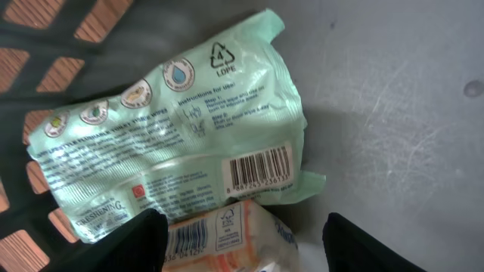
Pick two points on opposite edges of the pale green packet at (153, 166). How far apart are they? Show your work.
Actual size ~ 11.1 cm
Opposite edges: (64, 210), (299, 97)
Size in pixels = sqrt((299 - 64)**2 + (210 - 97)**2) = 261 px
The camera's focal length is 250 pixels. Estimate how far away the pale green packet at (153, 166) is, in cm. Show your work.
Distance = focal length * actual size / size in pixels = 250 * 11.1 / 261 = 10.6 cm
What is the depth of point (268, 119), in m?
0.096
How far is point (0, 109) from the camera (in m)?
0.091
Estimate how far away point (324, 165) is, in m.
0.115
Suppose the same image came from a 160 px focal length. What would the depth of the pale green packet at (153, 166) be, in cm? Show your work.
Distance = focal length * actual size / size in pixels = 160 * 11.1 / 261 = 6.8 cm
